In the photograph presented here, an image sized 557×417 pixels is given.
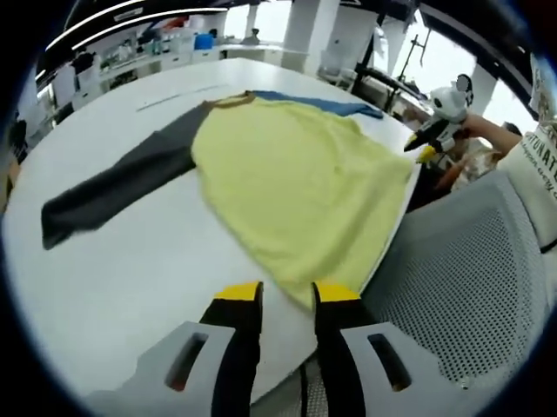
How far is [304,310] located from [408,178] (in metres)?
0.306

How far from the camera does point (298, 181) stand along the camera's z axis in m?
0.229

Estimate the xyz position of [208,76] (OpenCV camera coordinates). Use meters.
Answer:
(-0.296, -0.489, 0.530)

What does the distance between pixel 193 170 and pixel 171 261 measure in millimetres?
121

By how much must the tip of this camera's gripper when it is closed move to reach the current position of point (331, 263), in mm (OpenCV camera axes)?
(45, 6, 43)

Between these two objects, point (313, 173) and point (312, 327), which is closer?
point (312, 327)

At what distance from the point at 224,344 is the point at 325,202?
185 millimetres

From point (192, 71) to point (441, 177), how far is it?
1487mm

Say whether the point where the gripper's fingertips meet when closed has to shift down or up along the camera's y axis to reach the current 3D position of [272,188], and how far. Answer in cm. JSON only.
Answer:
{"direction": "up", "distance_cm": 7.0}

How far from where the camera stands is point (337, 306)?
0.272ft

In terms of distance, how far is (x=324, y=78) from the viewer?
2.805 metres

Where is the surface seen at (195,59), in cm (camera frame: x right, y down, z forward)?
(-112.0, -179.0, 153.6)

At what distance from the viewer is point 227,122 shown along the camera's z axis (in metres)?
0.296

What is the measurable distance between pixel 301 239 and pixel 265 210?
0.157 feet

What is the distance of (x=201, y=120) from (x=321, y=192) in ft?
0.836

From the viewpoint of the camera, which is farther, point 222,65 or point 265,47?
point 265,47

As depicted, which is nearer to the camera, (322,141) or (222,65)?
(322,141)

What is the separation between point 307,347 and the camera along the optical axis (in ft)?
0.376

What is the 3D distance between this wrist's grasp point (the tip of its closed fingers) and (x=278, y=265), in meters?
0.033

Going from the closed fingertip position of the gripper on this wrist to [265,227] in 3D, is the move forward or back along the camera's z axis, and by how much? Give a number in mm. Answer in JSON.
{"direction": "forward", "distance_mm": 54}

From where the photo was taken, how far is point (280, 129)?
0.996ft

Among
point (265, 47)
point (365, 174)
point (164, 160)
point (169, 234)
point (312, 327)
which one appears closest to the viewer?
point (312, 327)

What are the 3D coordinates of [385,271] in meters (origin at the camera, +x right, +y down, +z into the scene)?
(0.113, 0.076, 0.178)

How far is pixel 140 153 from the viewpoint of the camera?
8.36 inches

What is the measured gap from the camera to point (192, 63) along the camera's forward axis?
156.1 cm

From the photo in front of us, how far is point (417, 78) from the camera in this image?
2267 mm

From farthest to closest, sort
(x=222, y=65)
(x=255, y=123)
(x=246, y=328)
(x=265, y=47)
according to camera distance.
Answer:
(x=265, y=47)
(x=222, y=65)
(x=255, y=123)
(x=246, y=328)
